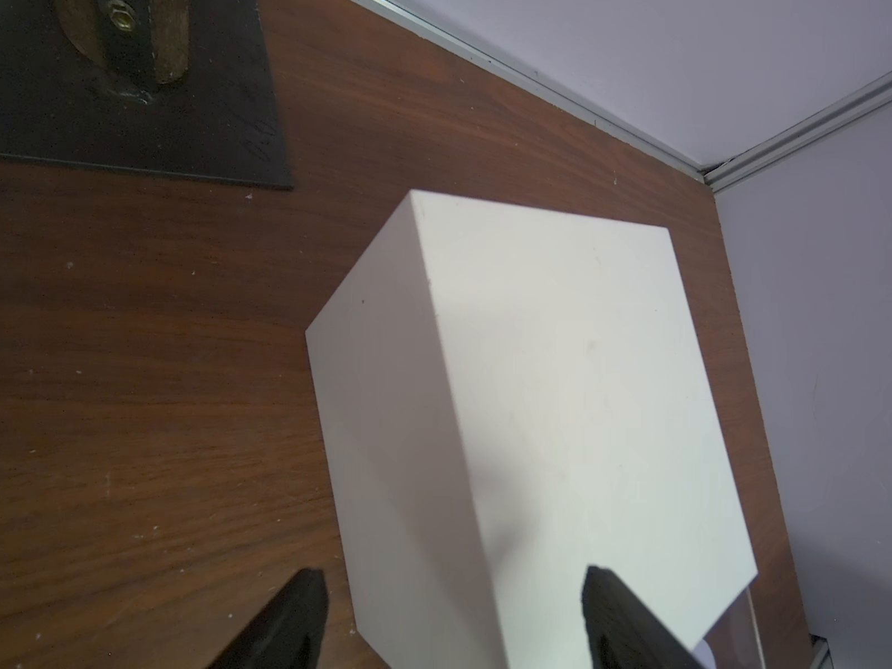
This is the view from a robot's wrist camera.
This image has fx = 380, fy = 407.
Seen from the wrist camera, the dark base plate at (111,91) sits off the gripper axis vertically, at 11.5 centimeters up.
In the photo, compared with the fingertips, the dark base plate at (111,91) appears higher.
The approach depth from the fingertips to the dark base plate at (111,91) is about 17.0 centimeters.
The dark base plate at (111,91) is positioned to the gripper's left.
